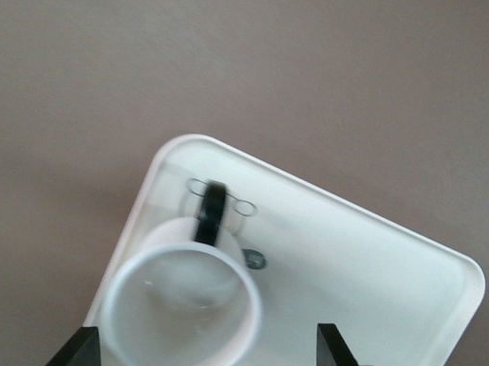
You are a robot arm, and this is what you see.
To drag the cup across to the black loop handle, does it go up or down in the image?
a. down
b. up
-> b
Tell me: does a rightward step of the gripper take it away from the tray at [403, 295]?
a. Yes
b. No
-> b
In terms of the image's left and right, which way does the tray at [403, 295] go to reach the black loop handle?
a. left
b. right
-> a
On which side of the gripper does the cup appear in the picture, right or left?
a. left
b. right
-> a
In the image, should the black loop handle move up or down to reach the tray at [403, 295]?
a. up
b. down
-> b
